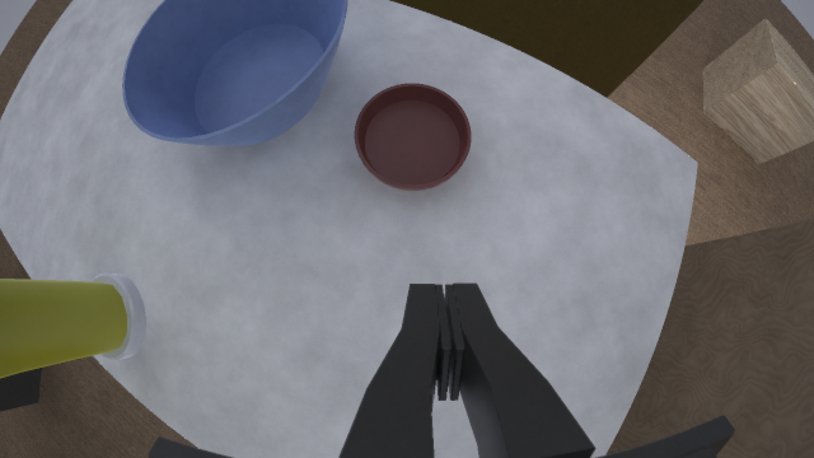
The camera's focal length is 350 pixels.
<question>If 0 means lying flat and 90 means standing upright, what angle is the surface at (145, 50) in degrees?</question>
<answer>73</answer>
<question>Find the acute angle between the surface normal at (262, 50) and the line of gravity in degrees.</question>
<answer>0</answer>
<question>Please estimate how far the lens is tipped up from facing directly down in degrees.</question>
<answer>9</answer>
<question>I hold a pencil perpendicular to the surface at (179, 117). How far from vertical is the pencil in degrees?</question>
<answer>69</answer>
